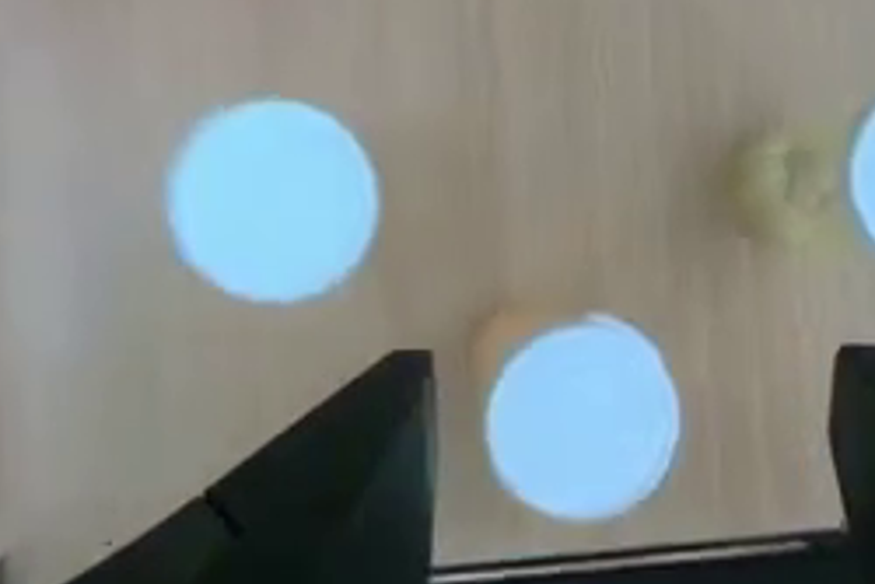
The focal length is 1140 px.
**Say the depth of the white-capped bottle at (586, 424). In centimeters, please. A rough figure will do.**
15 centimeters

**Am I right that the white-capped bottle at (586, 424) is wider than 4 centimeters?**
No

